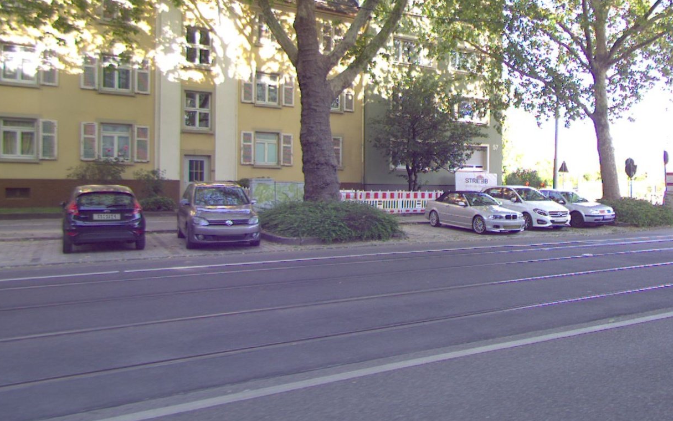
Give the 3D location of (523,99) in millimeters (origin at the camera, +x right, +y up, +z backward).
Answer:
(8861, 5071, -24833)

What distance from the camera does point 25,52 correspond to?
78.9 feet

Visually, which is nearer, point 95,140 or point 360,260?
point 360,260

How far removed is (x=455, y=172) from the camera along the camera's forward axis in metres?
31.3

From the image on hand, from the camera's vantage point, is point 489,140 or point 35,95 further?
point 489,140

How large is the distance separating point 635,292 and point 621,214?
15.8 metres

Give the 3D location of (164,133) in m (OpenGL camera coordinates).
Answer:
(-7.69, 3.36, -26.03)

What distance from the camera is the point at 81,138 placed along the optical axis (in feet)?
81.4

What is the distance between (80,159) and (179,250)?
1388cm

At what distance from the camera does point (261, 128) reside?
1104 inches

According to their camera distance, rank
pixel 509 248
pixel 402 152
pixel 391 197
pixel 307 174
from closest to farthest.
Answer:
1. pixel 509 248
2. pixel 307 174
3. pixel 391 197
4. pixel 402 152

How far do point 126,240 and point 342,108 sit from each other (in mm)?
17933

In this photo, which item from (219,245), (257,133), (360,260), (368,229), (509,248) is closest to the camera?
(360,260)

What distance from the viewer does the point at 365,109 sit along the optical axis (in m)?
29.9

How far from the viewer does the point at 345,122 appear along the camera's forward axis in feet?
98.0

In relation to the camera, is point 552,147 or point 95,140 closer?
point 95,140

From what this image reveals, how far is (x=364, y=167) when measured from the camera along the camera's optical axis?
98.5ft

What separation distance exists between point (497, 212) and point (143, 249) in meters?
10.5

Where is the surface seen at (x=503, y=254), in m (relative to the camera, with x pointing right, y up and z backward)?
(3.42, -0.88, -10.88)

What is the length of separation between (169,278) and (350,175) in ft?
71.7

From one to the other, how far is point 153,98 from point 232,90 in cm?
355

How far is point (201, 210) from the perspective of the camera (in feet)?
45.0

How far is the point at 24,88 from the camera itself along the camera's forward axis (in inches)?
943
